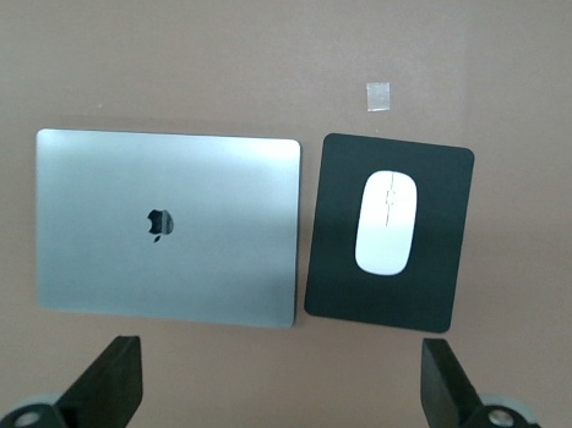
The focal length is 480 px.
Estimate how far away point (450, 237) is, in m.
0.517
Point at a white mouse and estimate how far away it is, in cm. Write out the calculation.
Pixel: (386, 225)
Edges: (379, 275), (393, 172)
Span in pixels = √((393 − 379)² + (275 − 172)²) = 104 px
Physical span ≈ 11.5 cm
Depth = focal length × physical span / span in pixels = 480 × 11.5 / 104 = 53.1 cm
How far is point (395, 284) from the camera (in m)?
0.525
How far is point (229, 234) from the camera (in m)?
0.525
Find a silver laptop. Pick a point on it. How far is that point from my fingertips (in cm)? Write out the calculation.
Where the fingertips would meet: at (282, 349), depth ≈ 16.4 cm
Silver laptop: at (159, 225), depth ≈ 53.0 cm
Ahead = object depth − fingertip depth = 53.0 − 16.4 = 36.6 cm
Right of the fingertips ≈ -16.0 cm
Down from the fingertips ≈ 0.0 cm
Total distance = √(ahead² + right² + down²) = √(36.6² + (-16.0)² + 0.0²) = 39.9 cm
